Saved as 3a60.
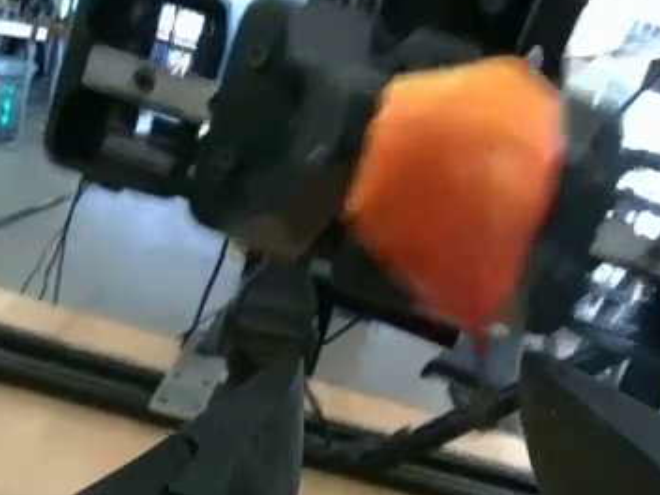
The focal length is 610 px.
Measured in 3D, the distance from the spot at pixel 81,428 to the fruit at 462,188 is 0.55 metres.
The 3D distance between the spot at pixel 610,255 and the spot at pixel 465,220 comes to 0.10 metres.
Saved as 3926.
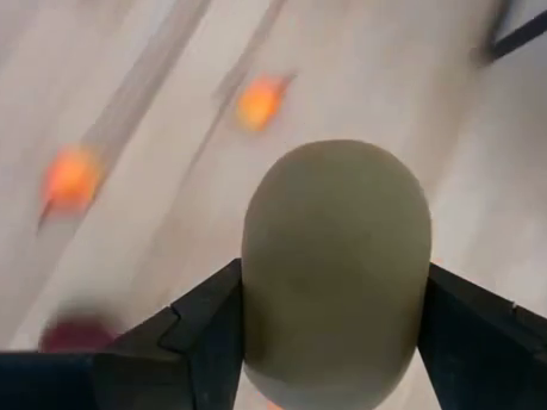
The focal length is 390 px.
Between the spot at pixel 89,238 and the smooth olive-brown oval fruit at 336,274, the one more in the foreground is the smooth olive-brown oval fruit at 336,274.
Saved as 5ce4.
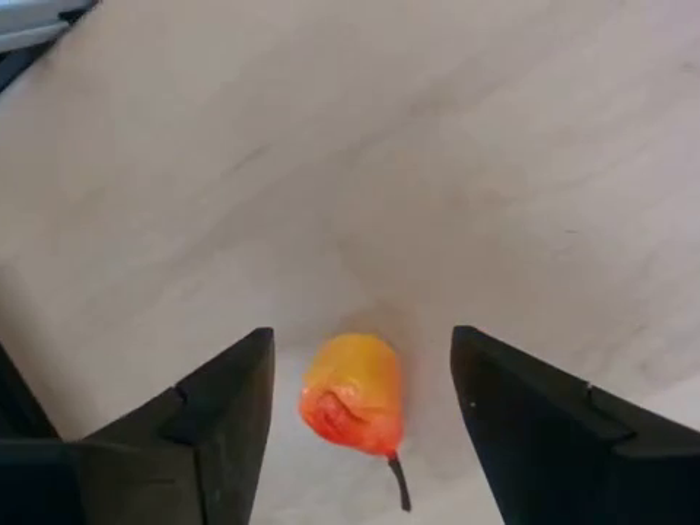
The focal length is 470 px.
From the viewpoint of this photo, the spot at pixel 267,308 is 0.15 metres away.
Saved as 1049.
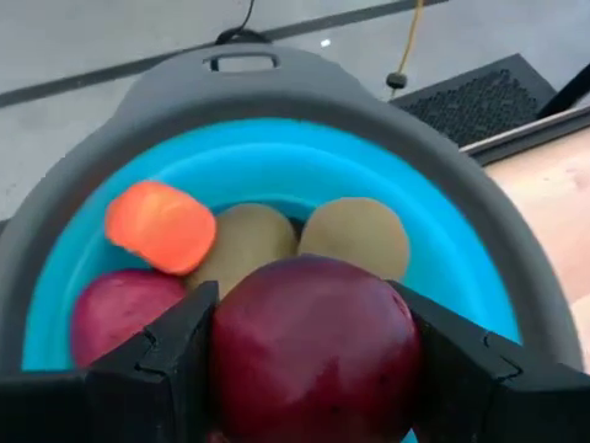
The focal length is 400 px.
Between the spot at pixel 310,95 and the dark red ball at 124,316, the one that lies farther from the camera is the spot at pixel 310,95.
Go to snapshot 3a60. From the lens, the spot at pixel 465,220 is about 0.08 metres away.
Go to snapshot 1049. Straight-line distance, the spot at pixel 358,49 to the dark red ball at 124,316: 1.81 metres.
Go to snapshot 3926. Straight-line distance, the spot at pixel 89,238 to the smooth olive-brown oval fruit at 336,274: 0.23 metres.
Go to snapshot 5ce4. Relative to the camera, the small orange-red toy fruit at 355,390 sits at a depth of 0.12 metres.
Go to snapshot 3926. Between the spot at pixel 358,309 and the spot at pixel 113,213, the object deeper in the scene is the spot at pixel 113,213.
